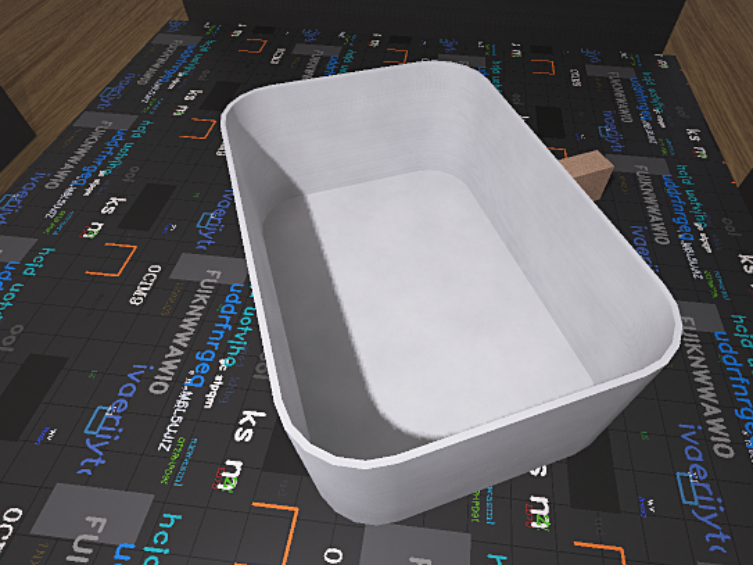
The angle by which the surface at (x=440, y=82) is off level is 90 deg.
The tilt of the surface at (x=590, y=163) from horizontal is 0 deg.
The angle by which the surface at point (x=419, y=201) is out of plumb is 90 deg.
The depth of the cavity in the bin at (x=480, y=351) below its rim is 143 mm.
